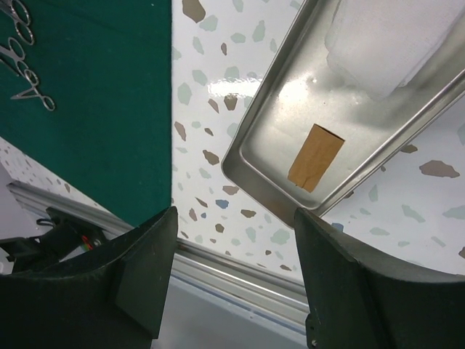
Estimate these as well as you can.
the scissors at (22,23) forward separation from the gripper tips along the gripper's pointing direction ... 26 centimetres.
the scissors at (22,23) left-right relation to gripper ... Left.
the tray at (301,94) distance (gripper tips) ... 10 centimetres.
